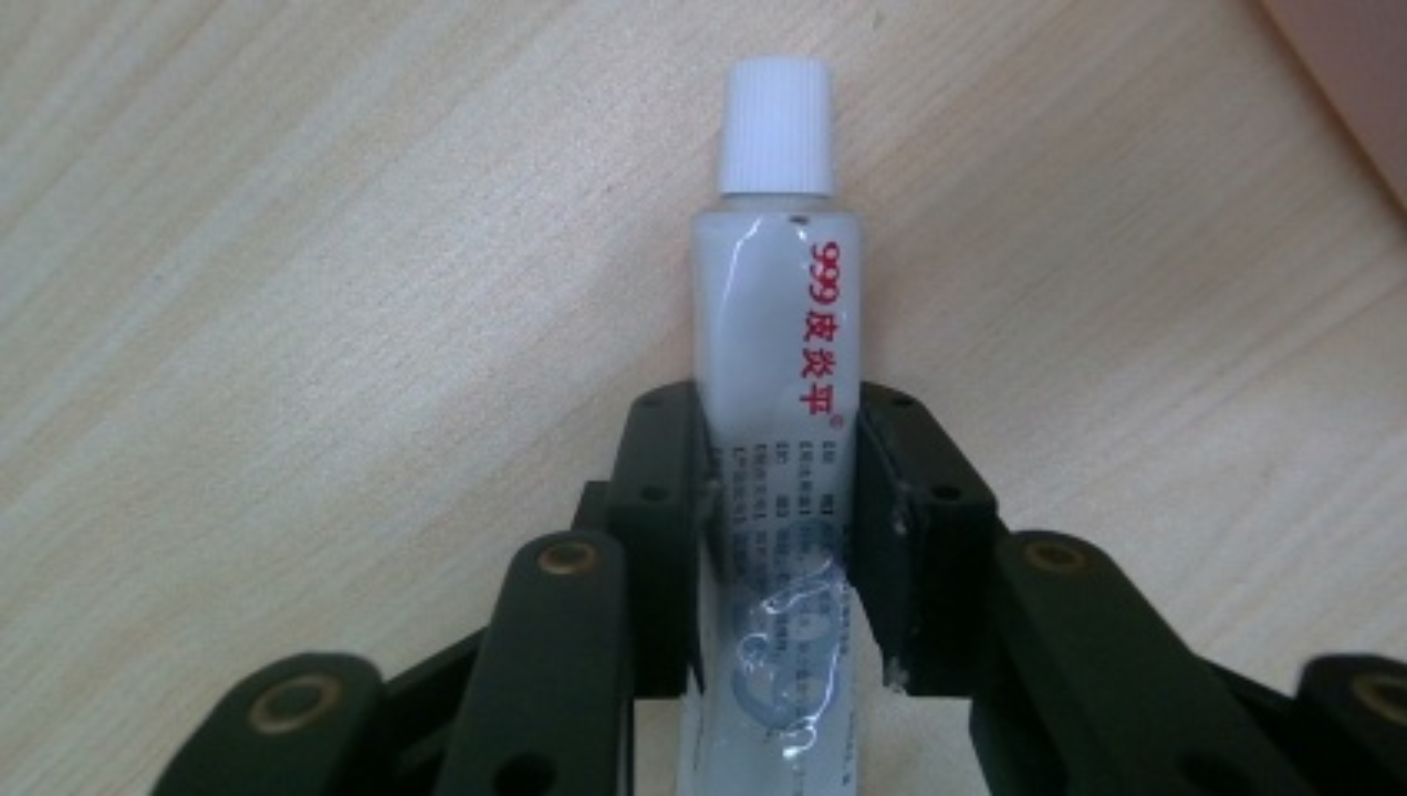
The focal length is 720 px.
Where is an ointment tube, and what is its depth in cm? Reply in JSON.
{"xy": [774, 349], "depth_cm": 8.6}
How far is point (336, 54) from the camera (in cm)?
10.0
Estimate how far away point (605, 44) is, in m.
0.101
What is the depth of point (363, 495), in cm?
11.0
